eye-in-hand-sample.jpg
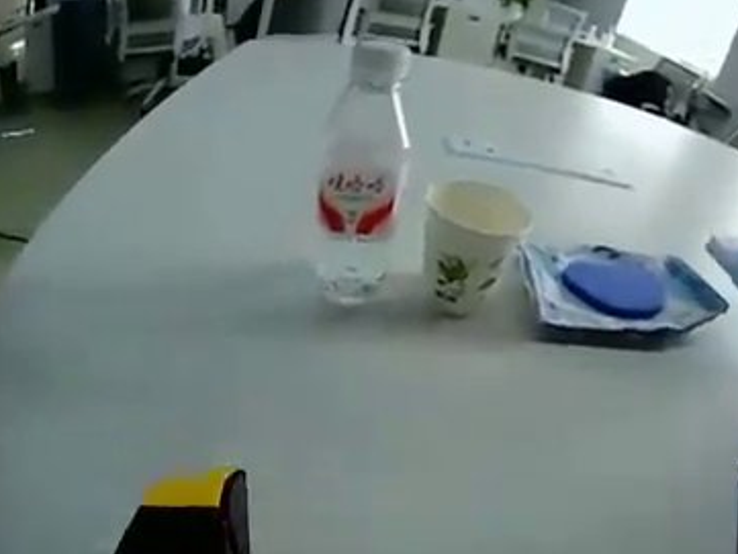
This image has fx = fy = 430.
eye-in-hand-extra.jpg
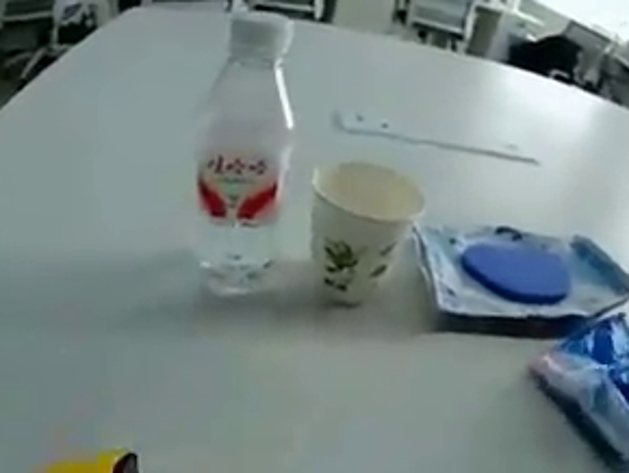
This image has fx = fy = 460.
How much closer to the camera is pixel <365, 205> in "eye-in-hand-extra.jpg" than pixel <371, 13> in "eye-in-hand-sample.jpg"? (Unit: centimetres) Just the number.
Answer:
235.3
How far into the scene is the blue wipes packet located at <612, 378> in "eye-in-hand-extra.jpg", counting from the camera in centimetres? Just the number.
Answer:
25.5
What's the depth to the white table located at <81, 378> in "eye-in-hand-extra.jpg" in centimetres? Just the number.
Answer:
23.3
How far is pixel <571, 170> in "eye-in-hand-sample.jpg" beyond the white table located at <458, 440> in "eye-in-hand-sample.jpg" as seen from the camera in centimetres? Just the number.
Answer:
31.7
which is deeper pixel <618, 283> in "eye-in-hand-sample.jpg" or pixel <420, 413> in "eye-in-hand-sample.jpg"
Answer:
pixel <618, 283> in "eye-in-hand-sample.jpg"
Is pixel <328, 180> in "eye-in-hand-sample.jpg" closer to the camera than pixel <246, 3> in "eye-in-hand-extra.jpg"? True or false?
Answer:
True
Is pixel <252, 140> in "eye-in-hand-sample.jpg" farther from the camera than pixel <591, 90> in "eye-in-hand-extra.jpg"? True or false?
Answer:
False
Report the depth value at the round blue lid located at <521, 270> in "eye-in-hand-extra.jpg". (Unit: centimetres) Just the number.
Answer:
35.9
